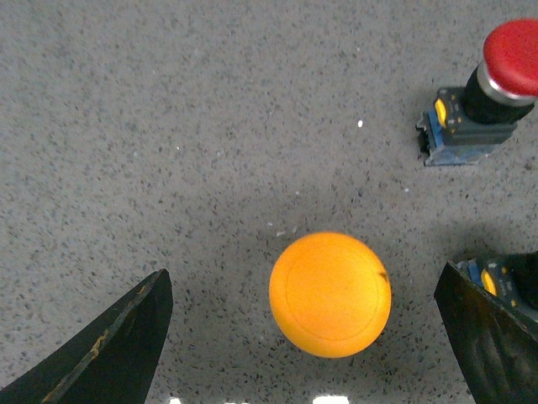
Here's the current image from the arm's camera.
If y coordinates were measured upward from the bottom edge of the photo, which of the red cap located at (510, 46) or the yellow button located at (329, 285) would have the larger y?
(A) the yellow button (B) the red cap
B
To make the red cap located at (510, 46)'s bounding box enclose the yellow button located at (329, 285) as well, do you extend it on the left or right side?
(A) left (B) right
A
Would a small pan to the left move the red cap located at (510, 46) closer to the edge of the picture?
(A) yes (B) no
A
